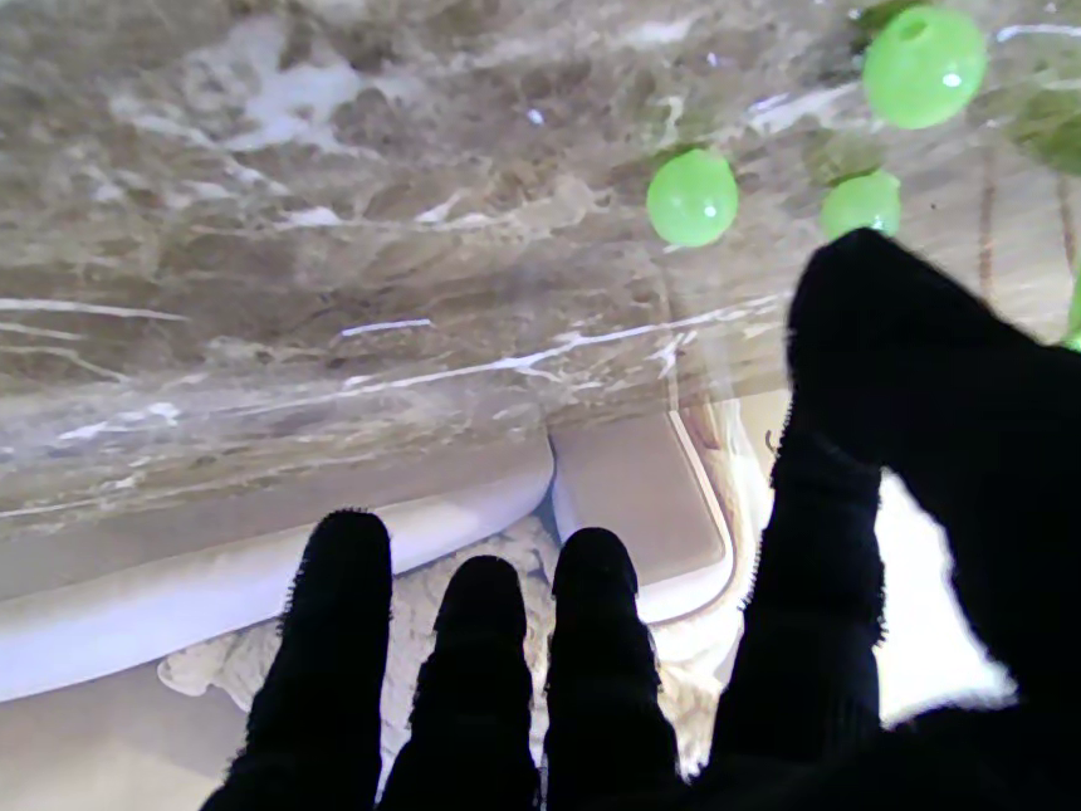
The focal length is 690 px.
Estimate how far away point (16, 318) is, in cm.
15.6
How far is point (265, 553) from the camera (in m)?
0.369
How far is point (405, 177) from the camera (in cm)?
13.7
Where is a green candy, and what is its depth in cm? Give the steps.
Location: (691, 200)
Endpoints: (648, 214), (735, 185)
Apparent size = √((735 - 648)² + (214 - 185)²) = 92 px
Real size ≈ 2.0 cm
Depth = focal length × real size / apparent size = 690 × 2.0 / 92 = 15.0 cm
